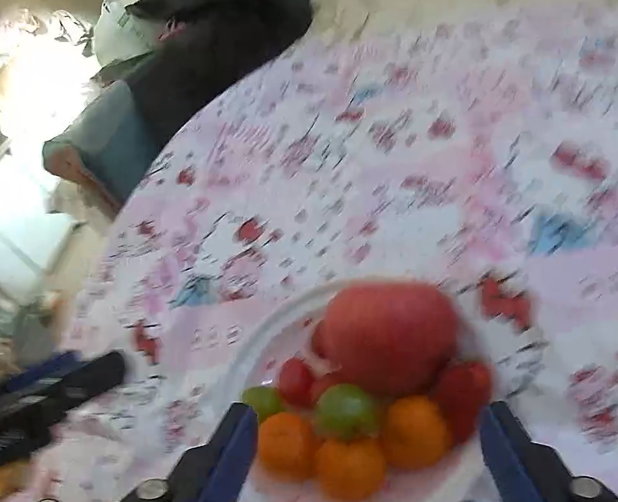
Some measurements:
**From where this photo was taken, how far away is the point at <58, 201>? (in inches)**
Its depth is about 33.2 inches.

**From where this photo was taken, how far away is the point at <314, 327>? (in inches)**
Its depth is about 12.2 inches.

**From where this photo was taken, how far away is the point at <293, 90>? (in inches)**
Its depth is about 25.3 inches.

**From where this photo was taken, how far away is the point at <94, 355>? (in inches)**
Its depth is about 15.5 inches.

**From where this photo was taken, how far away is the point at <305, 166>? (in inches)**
Its depth is about 18.1 inches.

